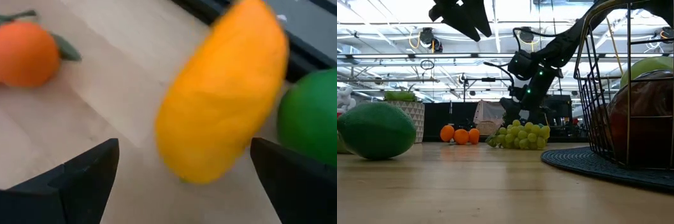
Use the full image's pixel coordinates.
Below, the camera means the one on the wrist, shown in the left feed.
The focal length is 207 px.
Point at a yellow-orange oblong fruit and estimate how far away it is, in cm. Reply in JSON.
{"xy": [224, 90], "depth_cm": 10.0}
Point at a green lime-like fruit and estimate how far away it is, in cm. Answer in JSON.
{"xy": [329, 118], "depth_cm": 9.5}
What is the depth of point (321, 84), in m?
0.101
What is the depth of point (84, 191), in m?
0.071
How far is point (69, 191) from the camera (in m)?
0.062
